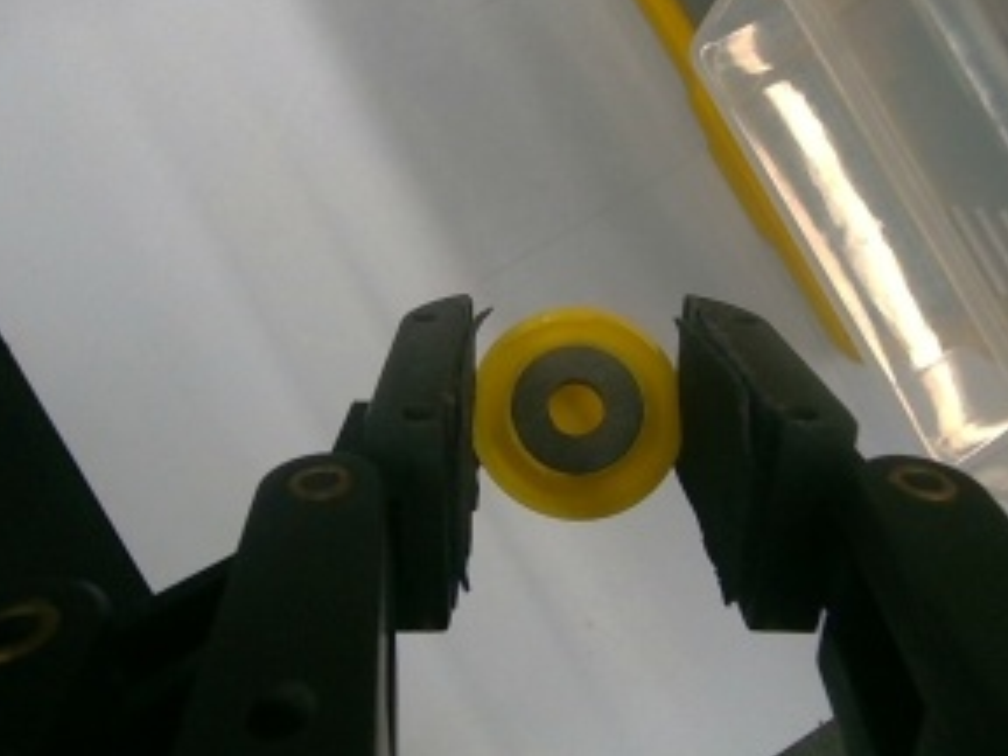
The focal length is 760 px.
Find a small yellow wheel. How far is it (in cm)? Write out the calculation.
Pixel: (575, 439)
Endpoints: (575, 309), (575, 519)
Apparent size = 519 - 309 = 210 px
Physical size ~ 2.7 cm
Distance = focal length * physical size / apparent size = 760 * 2.7 / 210 = 9.8 cm
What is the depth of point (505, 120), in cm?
38.1
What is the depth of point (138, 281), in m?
0.36
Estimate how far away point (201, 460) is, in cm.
36.6
